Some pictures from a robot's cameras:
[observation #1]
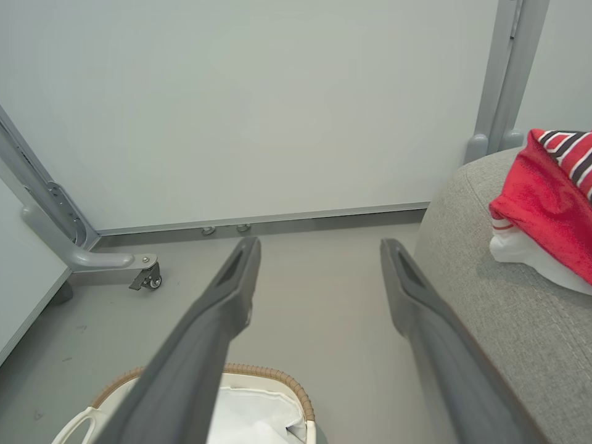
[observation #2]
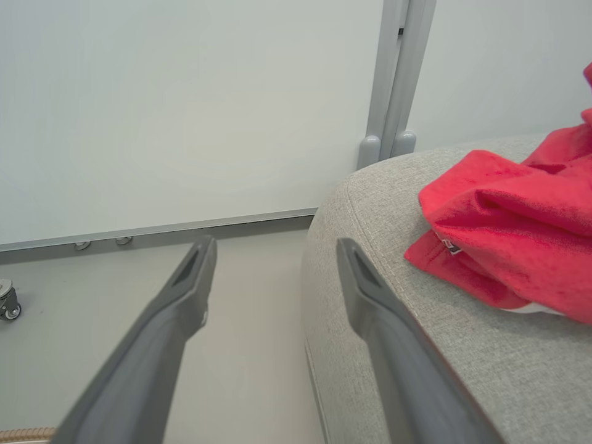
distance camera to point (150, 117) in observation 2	48 cm
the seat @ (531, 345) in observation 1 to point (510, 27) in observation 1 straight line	52 cm
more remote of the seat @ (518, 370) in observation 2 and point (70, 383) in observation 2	point (70, 383) in observation 2
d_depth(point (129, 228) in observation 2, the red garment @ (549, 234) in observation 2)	47 cm
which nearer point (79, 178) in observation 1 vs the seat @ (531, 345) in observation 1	the seat @ (531, 345) in observation 1
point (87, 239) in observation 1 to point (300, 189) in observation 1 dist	58 cm
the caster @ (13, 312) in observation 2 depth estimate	52 cm
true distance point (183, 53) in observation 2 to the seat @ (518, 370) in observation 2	51 cm
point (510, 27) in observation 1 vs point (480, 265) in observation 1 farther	point (510, 27) in observation 1
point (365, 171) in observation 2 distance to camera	32 cm
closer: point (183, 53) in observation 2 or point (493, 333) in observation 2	point (493, 333) in observation 2
